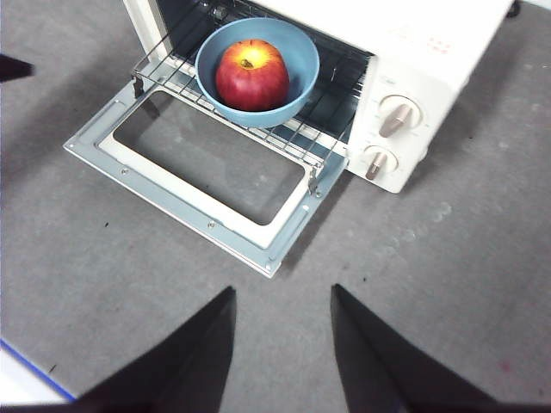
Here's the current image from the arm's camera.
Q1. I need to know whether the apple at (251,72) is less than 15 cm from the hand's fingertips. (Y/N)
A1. N.

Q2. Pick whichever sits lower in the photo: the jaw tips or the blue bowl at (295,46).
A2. The jaw tips.

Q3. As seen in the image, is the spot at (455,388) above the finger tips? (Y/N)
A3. N.

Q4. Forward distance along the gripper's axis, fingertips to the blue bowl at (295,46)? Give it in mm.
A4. 322 mm.

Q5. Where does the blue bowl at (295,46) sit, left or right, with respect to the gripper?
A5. Right.

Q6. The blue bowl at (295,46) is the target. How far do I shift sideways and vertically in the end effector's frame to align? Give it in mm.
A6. 13 mm to the right, 79 mm up.

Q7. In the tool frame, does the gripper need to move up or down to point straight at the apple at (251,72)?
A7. Up.

